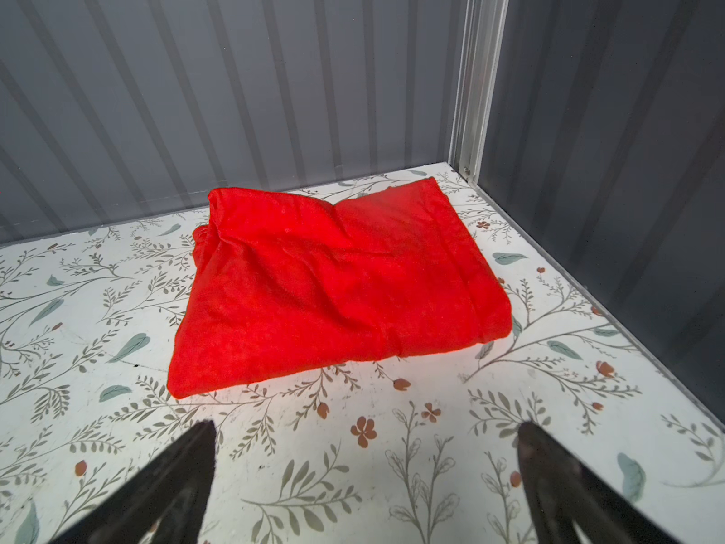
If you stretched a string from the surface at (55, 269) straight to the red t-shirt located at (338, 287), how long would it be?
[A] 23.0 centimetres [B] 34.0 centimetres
B

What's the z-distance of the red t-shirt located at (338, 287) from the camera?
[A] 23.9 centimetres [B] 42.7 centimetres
A

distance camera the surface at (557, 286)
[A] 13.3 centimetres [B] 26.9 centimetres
B

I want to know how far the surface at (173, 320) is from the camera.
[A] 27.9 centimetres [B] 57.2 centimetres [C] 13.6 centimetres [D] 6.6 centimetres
A

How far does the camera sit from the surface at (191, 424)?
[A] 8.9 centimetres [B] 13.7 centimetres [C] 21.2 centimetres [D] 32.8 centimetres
C

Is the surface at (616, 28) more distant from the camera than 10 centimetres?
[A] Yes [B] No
A

